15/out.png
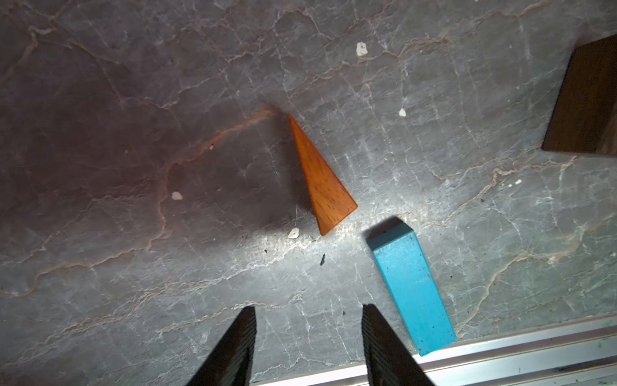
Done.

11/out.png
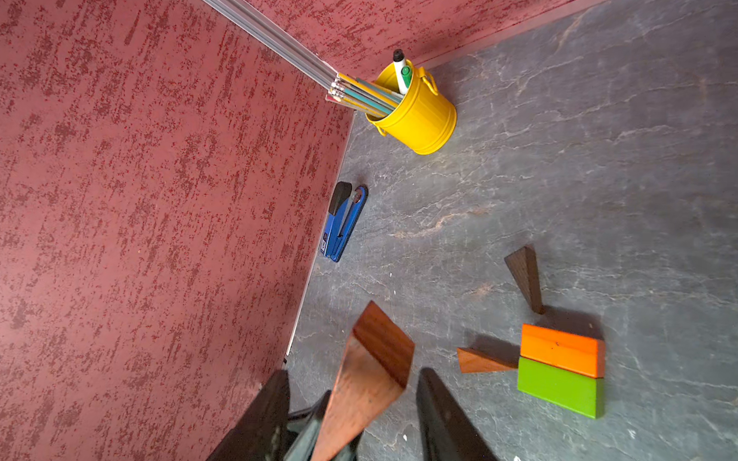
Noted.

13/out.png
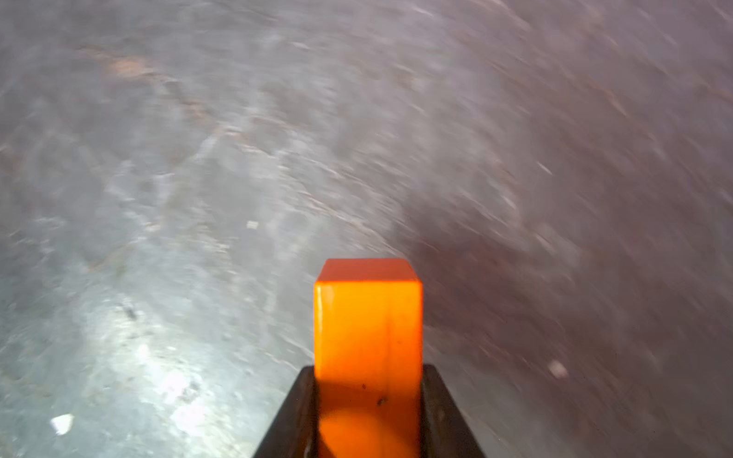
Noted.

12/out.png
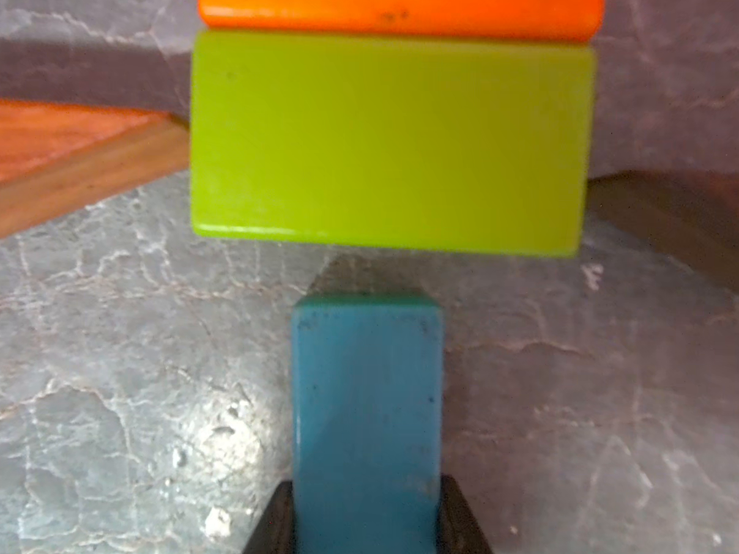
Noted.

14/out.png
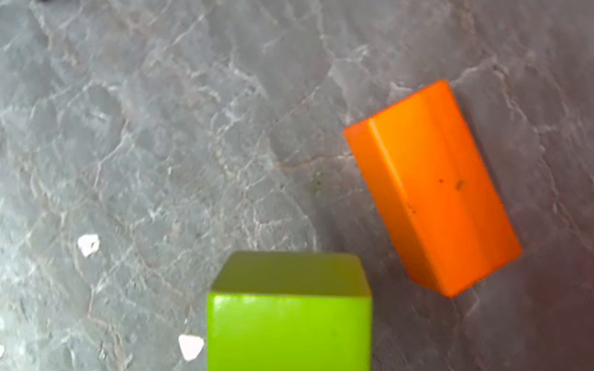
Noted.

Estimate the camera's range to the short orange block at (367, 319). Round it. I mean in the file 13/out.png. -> 0.08 metres
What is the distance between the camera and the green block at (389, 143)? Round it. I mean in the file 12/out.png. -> 0.06 metres
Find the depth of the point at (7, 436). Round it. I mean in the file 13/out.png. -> 0.15 metres
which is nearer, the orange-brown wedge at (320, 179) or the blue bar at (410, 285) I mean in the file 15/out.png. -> the orange-brown wedge
